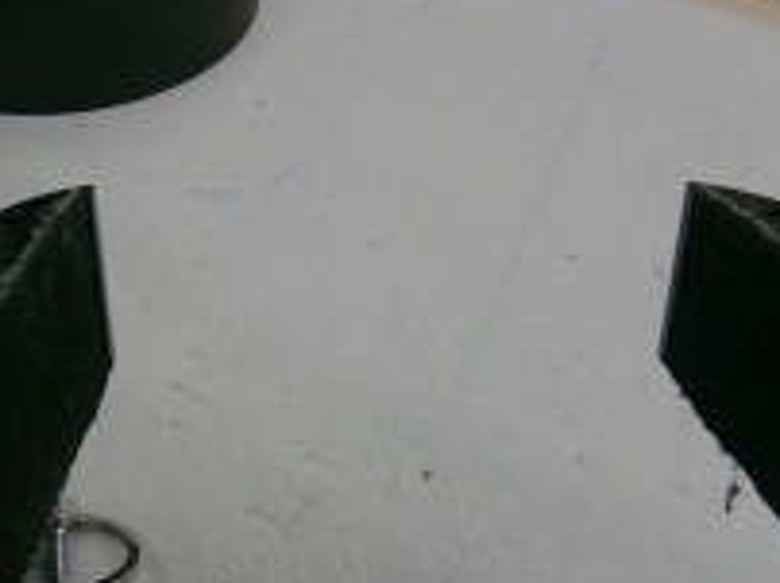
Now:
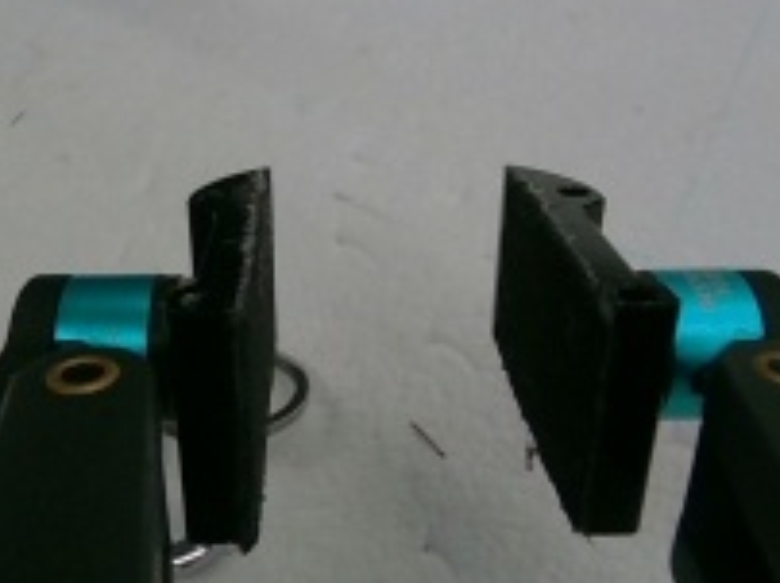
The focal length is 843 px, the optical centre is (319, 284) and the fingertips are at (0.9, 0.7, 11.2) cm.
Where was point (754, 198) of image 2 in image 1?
[508, 398]
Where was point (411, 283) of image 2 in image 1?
[232, 463]
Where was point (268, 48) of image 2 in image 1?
[120, 254]
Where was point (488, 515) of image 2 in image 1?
out of view
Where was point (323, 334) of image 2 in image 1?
[154, 506]
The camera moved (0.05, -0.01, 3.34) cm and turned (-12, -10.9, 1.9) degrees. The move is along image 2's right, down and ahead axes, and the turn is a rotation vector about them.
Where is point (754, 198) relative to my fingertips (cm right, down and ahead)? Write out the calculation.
Match in image 1: (508, 398)
Lens distortion: small
Corrected for the turn = (508, 398) rotated by (12, 10.9, -1.9) degrees = (686, 212)
Parallax in x = 686 - 754 = -68 px
Pixels from centre = 686 - 319 = 367 px
Depth = (focal length · move right - pixels from centre · move ahead) / parallax = (843 · 0.05 - 367 · 3.34) / (-68) = (42.15 - 1225.78) / (-68) = -1183.63 / (-68) = 17.4 cm
Right of the camera = (x - centre x) · depth / focal length = (754 - 319) · 17.4 / 843 = 9.0 cm
Down from the camera = (y - centre y) · depth / focal length = (198 - 284) · 17.4 / 843 = -1.8 cm
Offset = (right, down, depth) - fingertips = (9.0, -1.8, 17.4) - (0.9, 0.7, 11.2) = (8.1, -2.5, 6.2) cm
Would the fingertips close on that exact spot? no
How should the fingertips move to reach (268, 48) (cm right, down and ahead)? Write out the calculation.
Match in image 1: (120, 254)
Lens distortion: small
Corrected for the turn = (120, 254) rotated by (12, 10.9, -1.9) degrees = (277, 80)
Parallax in y = 80 - 48 = 32 px
Pixels from centre = 80 - 284 = -204 px
Depth = (focal length · move down - pixels from centre · move ahead) / parallax = (843 · (-0.01) - (-204) · 3.34) / 32 = (-8.43 - (-681.36)) / 32 = 672.93 / 32 = 21.0 cm
Right of the camera = (x - centre x) · depth / focal length = (268 - 319) · 21.0 / 843 = -1.3 cm
Down from the camera = (y - centre y) · depth / focal length = (48 - 284) · 21.0 / 843 = -5.9 cm
Offset = (right, down, depth) - fingertips = (-1.3, -5.9, 21.0) - (0.9, 0.7, 11.2) = (-2.2, -6.6, 9.8) cm
Would the fingertips close on that exact spot? no
